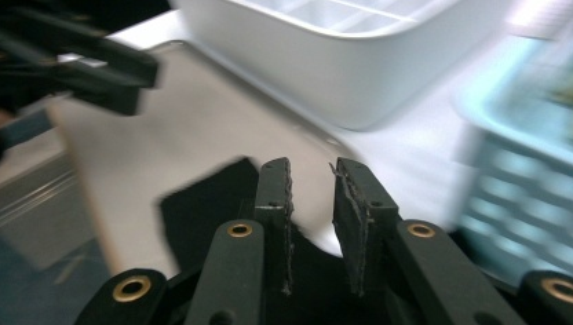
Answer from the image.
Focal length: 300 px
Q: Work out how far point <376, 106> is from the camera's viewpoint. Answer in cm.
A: 20.7 cm from the camera.
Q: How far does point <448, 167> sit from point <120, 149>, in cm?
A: approx 25.2 cm
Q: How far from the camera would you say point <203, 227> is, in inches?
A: Point <203, 227> sits about 7.4 in away.
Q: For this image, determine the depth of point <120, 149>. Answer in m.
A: Roughly 0.252 m.
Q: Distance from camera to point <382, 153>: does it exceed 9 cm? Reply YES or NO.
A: YES
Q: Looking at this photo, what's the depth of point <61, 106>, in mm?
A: 313 mm.
